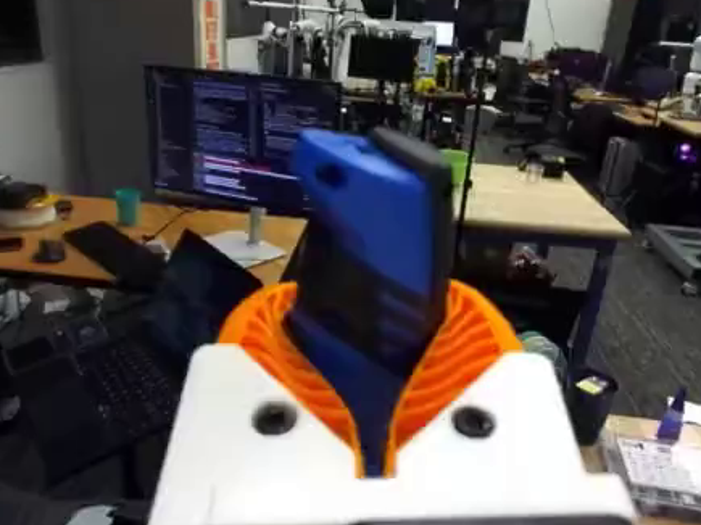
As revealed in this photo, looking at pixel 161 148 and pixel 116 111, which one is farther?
pixel 116 111

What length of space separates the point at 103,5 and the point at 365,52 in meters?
2.393

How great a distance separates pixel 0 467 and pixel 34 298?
49.75 inches

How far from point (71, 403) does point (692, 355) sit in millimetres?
2771

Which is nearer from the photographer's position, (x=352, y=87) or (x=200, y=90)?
(x=200, y=90)

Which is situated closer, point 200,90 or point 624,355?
point 200,90

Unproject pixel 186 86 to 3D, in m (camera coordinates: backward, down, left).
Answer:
(-1.610, -0.483, 0.448)

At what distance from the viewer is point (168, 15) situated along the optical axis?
2790 millimetres

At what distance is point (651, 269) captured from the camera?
12.538 ft

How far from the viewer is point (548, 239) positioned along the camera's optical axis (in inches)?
87.15

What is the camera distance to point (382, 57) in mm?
4796

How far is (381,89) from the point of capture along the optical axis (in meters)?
4.886

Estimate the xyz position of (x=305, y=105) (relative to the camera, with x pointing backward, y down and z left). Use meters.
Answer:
(-1.496, -0.400, 0.114)

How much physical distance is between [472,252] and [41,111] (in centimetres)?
226.3

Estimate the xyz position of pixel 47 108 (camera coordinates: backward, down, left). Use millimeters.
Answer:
(-3043, -795, 1560)

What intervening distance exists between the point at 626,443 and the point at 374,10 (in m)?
5.153

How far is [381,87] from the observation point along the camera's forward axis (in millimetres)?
4886

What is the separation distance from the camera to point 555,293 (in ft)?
7.462

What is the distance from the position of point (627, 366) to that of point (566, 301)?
2.169ft

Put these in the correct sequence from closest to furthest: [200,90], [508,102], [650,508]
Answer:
1. [650,508]
2. [200,90]
3. [508,102]

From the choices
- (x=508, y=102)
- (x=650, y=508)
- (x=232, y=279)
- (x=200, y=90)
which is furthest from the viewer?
(x=508, y=102)

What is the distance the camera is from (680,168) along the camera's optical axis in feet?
14.650

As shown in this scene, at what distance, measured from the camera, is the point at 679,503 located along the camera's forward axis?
0.785m
